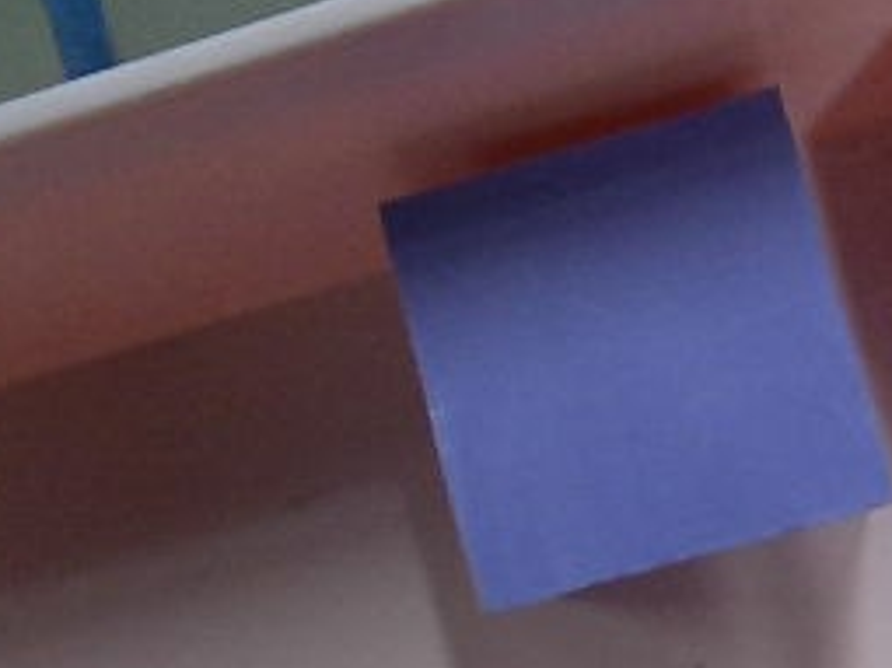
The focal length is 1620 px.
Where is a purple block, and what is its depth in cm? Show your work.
Pixel: (634, 354)
Edges: (576, 147), (690, 558)
Size in pixels = sqrt((690 - 576)^2 + (558 - 147)^2) = 427 px
Physical size: about 6.0 cm
Depth = focal length * physical size / size in pixels = 1620 * 6.0 / 427 = 22.8 cm
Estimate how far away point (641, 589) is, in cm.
28.9
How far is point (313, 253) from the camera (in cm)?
26.9
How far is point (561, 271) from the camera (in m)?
0.23
